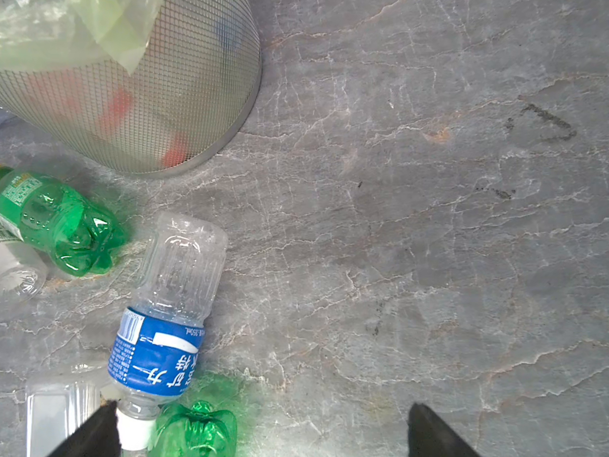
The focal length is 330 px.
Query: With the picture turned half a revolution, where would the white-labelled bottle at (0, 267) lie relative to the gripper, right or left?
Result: Right
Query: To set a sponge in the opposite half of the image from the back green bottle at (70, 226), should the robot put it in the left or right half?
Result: Right
